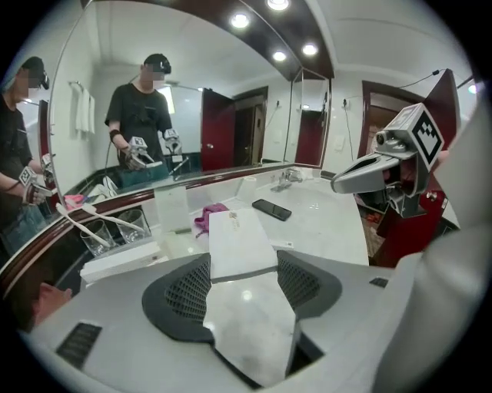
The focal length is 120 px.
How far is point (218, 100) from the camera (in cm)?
148.1
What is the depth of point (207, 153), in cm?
168.3
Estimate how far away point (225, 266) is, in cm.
9.9
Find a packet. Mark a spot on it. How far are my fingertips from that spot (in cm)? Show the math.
Where the fingertips would meet: pixel (250, 247), depth ≈ 11.0 cm
Packet: pixel (238, 242), depth ≈ 11.7 cm
Ahead = object depth − fingertip depth = 11.7 − 11.0 = 0.7 cm
Right of the fingertips ≈ -1.2 cm
Down from the fingertips ≈ -0.2 cm
Distance = √(ahead² + right² + down²) = √(0.7² + (-1.2)² + (-0.2)²) = 1.4 cm
